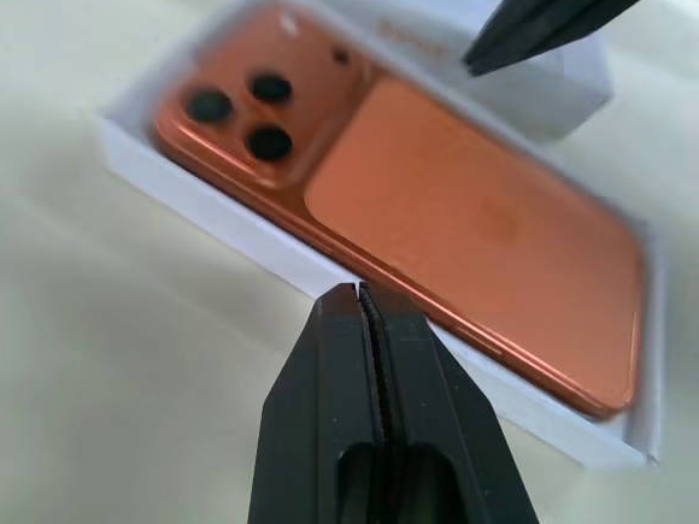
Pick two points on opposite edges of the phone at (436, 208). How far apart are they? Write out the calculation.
Physical size ~ 16.0 cm
Opposite edges: (198, 61), (639, 333)
Apparent size = sqrt((639 - 198)**2 + (333 - 61)**2) = 518 px
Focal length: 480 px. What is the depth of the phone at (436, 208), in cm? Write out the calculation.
Distance from the camera = focal length * physical size / apparent size = 480 * 16.0 / 518 = 14.8 cm
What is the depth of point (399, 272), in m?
0.131
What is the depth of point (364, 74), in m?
0.164
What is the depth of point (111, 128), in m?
0.132
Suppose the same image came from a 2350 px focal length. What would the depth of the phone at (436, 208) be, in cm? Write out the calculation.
Distance from the camera = focal length * physical size / apparent size = 2350 * 16.0 / 518 = 72.6 cm
